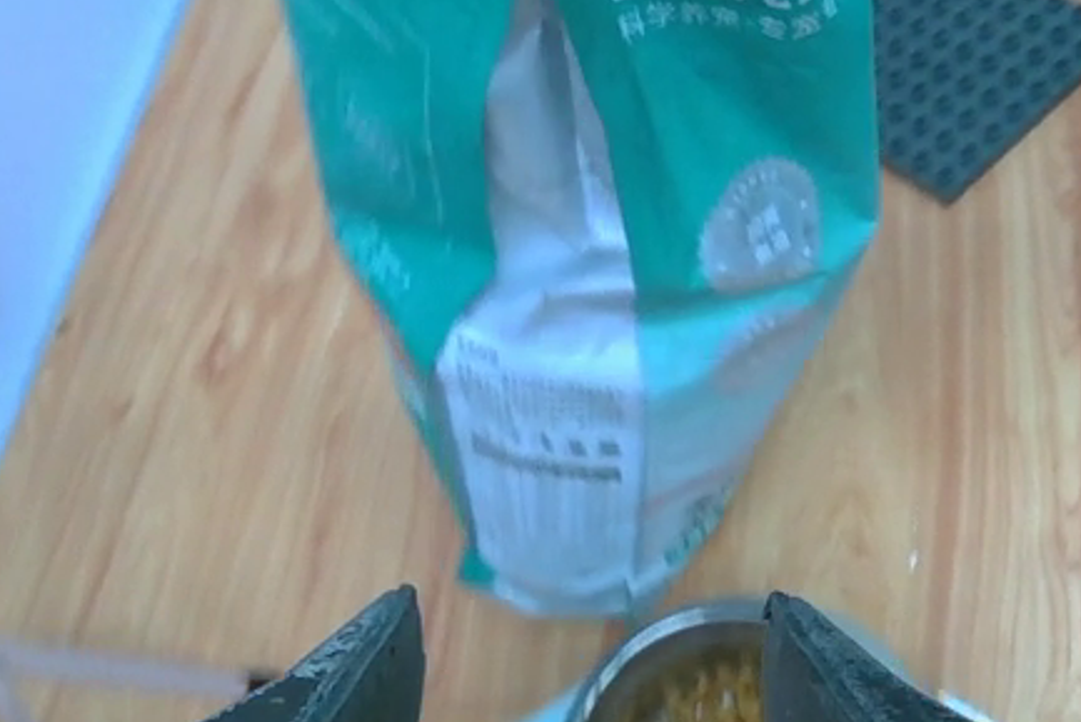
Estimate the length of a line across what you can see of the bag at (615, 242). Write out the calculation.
True size ~ 17.0 cm
Endpoints: (344, 254), (873, 231)
Size in pixels = sqrt((873 - 344)**2 + (254 - 231)**2) = 529 px
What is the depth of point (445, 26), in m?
0.266
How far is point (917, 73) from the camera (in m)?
0.561
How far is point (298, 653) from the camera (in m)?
0.549
